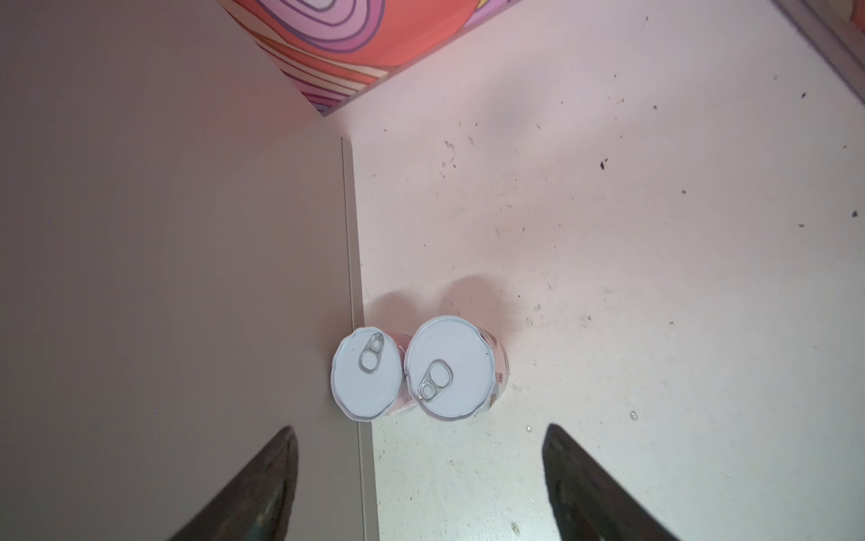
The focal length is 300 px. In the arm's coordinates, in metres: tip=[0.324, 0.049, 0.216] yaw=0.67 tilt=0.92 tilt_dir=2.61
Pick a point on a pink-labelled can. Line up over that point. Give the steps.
Pink-labelled can: pixel (367, 373)
Spot straight below the gripper: (510, 410)
Error right in the image ≈ -0.108 m
Error up in the image ≈ 0.031 m
Image right, in the arm's axes = (cos(yaw), sin(yaw)) = (cos(0.67), sin(0.67)) = (0.784, 0.621)
Image up, in the arm's axes = (-sin(yaw), cos(yaw)) = (-0.621, 0.784)
Move = error right × image right + error up × image up = -0.108 × (0.784, 0.621) + 0.031 × (-0.621, 0.784) = (-0.104, -0.043) m
Target = tip + move = (0.324, 0.049) + (-0.104, -0.043) = (0.220, 0.006) m
Distance to move = √((-0.104)² + (-0.043)²) = 0.113 m
Lined up before moving (within 0.02 m)? 0.113 ≥ 0.02, so no
